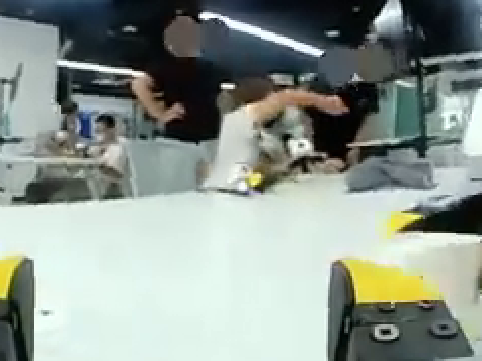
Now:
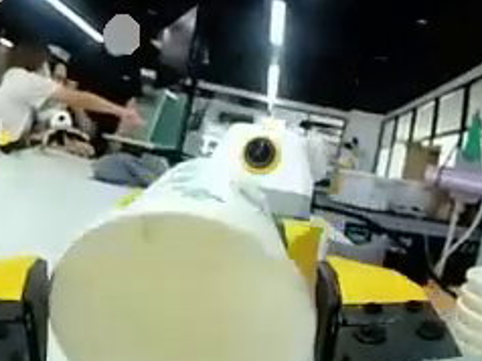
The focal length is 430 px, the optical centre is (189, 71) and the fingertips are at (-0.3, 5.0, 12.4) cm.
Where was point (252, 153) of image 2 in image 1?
out of view
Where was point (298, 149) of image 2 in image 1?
out of view
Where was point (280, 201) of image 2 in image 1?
out of view
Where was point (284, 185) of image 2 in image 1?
out of view
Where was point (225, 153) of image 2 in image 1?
[478, 128]
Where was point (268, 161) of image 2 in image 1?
out of view
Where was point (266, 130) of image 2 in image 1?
out of view
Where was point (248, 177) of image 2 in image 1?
out of view
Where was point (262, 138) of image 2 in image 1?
out of view
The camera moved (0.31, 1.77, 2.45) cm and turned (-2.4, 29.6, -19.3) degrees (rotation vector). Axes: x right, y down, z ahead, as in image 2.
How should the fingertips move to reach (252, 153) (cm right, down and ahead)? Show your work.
Match in image 1: out of view, so can't triangulate
Estimated depth ≈ 28.7 cm
Right of the camera = (x − centre x) × depth / focal length = (252 − 189) × 28.7 / 430 = 4.2 cm
Down from the camera = (y − centre y) × depth / focal length = (153 − 71) × 28.7 / 430 = 5.5 cm
From the fingertips = (right, down, depth) − fingertips = (4.2, 5.5, 28.7) − (-0.3, 5.0, 12.4) = (4.5, 0.5, 16.3) cm
Would the fingertips close on that exact spot? no
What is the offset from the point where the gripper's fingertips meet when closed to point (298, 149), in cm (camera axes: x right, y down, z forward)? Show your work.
Match in image 1: out of view, so can't triangulate
Estimated depth ≈ 28.6 cm
Right of the camera ≈ 7.5 cm
Down from the camera ≈ 5.4 cm
From the fingertips = (right, down, depth) − fingertips = (7.5, 5.4, 28.6) − (-0.3, 5.0, 12.4) = (7.8, 0.4, 16.2) cm
Would the fingertips close on that exact spot? no
